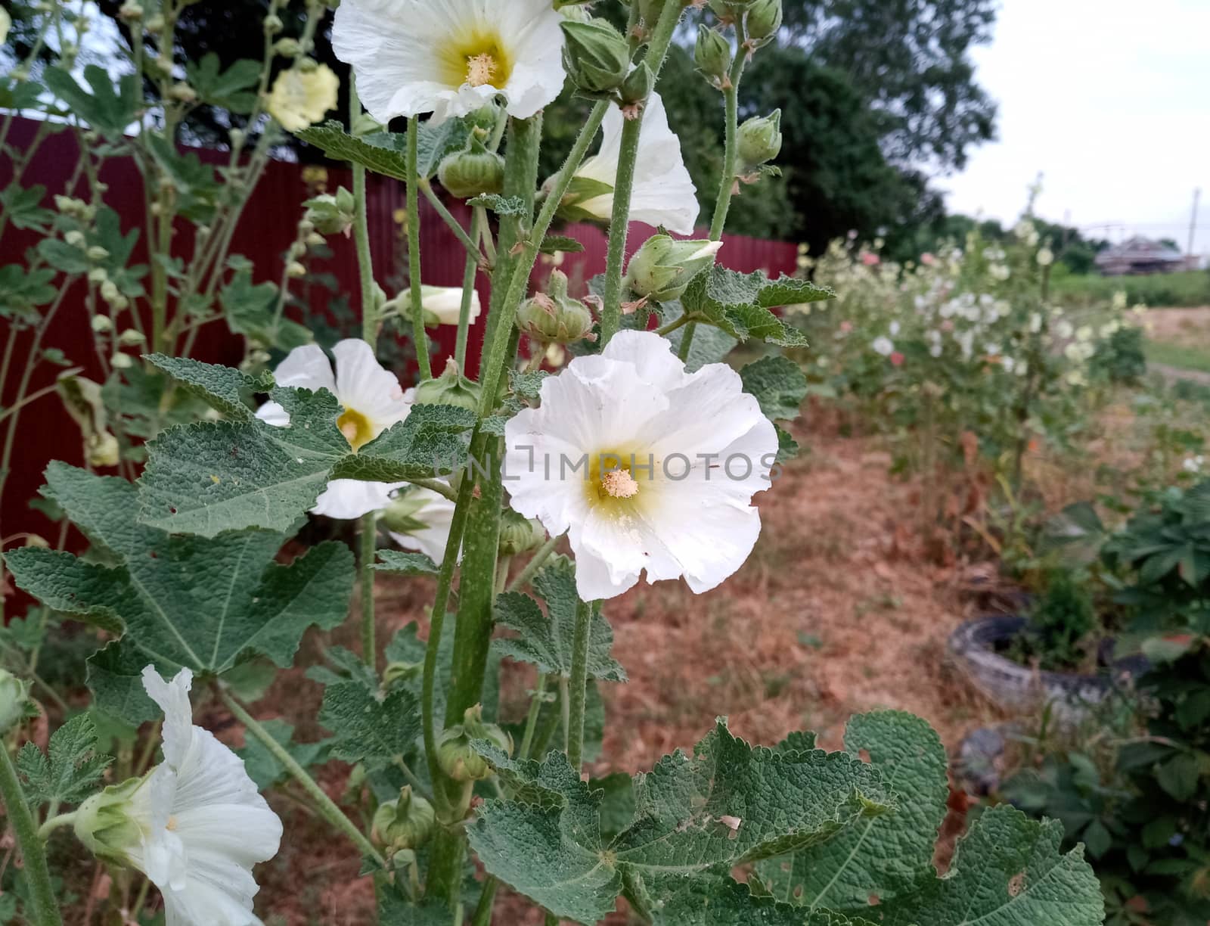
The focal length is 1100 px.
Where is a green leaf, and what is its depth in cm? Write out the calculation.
Position in the image: (284, 463)
Edge pixels: (139, 492), (473, 424)
Apparent size = sqrt((473 - 139)^2 + (492 - 424)^2) = 341 px
Actual size: about 11.3 cm
Distance from the camera = focal length * actual size / apparent size = 1100 * 11.3 / 341 = 36.5 cm
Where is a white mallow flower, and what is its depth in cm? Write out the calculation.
Position in the image: (643, 465)
Edge pixels: (514, 417), (759, 514)
Apparent size = sqrt((759 - 514)^2 + (514 - 417)^2) = 264 px
Actual size: about 9.3 cm
Distance from the camera = focal length * actual size / apparent size = 1100 * 9.3 / 264 = 38.8 cm
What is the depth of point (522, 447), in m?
0.364
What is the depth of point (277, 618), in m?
0.492
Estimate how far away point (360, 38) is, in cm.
40.2
